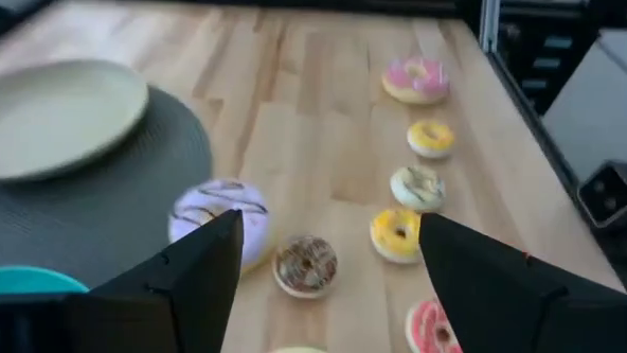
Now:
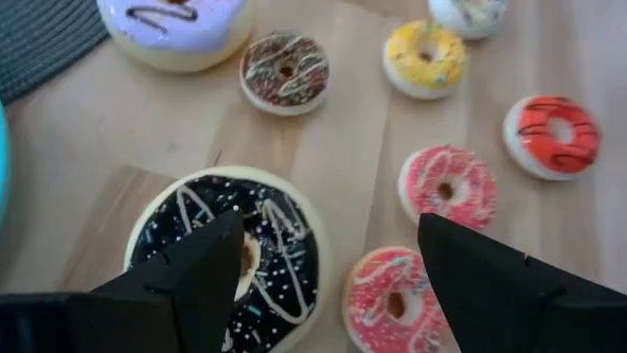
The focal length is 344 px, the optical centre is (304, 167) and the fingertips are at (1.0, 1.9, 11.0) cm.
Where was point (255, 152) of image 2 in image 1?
[294, 331]
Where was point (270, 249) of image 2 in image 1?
out of view
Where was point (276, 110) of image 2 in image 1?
[307, 296]
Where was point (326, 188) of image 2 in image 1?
[355, 348]
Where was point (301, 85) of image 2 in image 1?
[319, 273]
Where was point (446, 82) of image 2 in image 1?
[418, 248]
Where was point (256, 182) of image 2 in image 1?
out of view
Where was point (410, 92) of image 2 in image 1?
[397, 262]
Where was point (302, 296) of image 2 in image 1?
out of view
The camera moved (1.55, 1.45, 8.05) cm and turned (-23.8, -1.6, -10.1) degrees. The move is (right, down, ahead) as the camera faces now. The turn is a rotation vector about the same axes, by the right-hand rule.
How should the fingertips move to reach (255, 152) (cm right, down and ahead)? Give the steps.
Same point in image 1: (294, 331)
Lens distortion: small
With the camera's turn undone = (294, 331) rotated by (23.8, 1.6, 10.1) degrees = (290, 175)
Shift in x = 290 - 255 = 35 px
Pixels from centre = 290 - 304 = -14 px
Depth = (focal length * move right - pixels from centre * move ahead) / shift = (344 * 1.55 - (-14) * 8.05) / 35 = (533.2 - (-112.7)) / 35 = 645.9 / 35 = 18.5 cm
Right of the camera = (x - centre x) * depth / focal length = (255 - 304) * 18.5 / 344 = -2.6 cm
Down from the camera = (y - centre y) * depth / focal length = (152 - 167) * 18.5 / 344 = -0.8 cm
From the fingertips = (right, down, depth) - fingertips = (-2.6, -0.8, 18.5) - (1.0, 1.9, 11.0) = (-3.6, -2.7, 7.5) cm
Is that point where the fingertips would close? no
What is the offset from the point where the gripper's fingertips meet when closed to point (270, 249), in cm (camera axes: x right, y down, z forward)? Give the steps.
Same point in image 1: out of view, so can't triangulate
Depth by eye ≈ 13.5 cm
Right of the camera = (x - centre x) * depth / focal length = (270 - 304) * 13.5 / 344 = -1.3 cm
Down from the camera = (y - centre y) * depth / focal length = (249 - 167) * 13.5 / 344 = 3.2 cm
From the fingertips = (right, down, depth) - fingertips = (-1.3, 3.2, 13.5) - (1.0, 1.9, 11.0) = (-2.3, 1.3, 2.5) cm
Is that point where the fingertips would close? no
